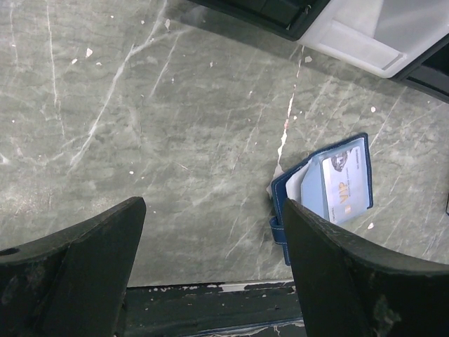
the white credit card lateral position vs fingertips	Right: 13.6 centimetres
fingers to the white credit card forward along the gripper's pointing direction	12.2 centimetres
